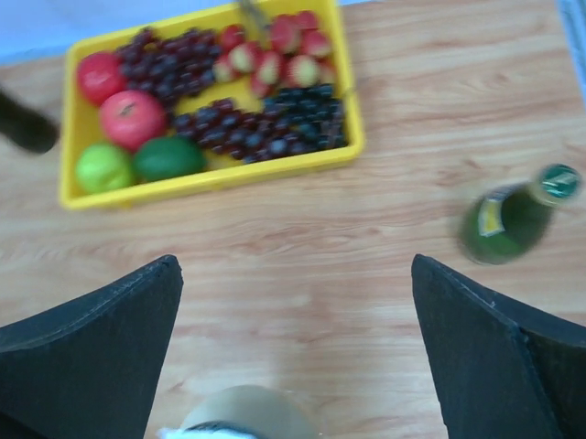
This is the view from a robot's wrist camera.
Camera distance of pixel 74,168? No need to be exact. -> approximately 0.50 m
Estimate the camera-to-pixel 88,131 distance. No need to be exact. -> approximately 0.53 m
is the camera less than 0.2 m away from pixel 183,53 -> no
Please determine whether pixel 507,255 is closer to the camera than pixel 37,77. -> yes
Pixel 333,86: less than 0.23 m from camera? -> no
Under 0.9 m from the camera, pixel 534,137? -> yes
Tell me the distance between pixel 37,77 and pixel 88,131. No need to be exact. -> approximately 0.19 m
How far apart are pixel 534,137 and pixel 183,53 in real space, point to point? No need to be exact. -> approximately 0.45 m
